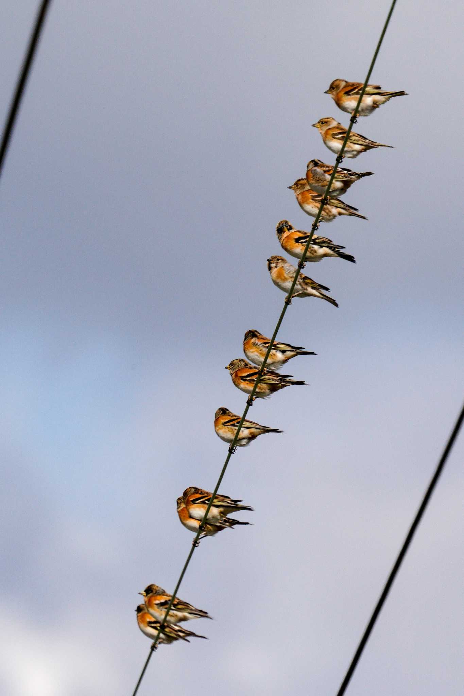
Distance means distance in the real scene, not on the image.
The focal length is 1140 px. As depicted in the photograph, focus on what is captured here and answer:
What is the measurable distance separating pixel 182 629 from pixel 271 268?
21.2 ft

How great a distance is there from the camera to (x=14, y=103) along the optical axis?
22.4 feet

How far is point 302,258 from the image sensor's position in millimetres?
14906

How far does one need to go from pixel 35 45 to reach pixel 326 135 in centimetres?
1448

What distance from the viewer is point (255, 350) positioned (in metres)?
18.9

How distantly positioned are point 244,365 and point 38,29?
1294 cm

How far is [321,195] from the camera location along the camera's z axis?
19906 millimetres

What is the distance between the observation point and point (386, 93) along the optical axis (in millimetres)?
18422

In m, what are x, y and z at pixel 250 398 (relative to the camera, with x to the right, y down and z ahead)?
(0.25, 0.69, 15.54)

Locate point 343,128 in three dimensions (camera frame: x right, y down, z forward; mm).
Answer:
(2027, -3996, 20797)

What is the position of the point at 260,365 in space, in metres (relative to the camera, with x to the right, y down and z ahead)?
(0.47, 0.29, 18.67)

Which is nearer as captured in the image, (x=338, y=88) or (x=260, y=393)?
(x=260, y=393)

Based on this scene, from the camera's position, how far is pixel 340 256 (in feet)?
58.9

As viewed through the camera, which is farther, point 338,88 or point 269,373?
point 338,88

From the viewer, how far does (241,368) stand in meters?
19.1

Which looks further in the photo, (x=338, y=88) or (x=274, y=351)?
(x=338, y=88)

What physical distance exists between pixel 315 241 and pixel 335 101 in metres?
4.45

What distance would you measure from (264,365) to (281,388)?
1.47 metres

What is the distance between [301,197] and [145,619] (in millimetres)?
7720

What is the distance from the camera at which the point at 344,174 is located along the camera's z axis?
17.7m

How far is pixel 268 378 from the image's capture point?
1689 cm
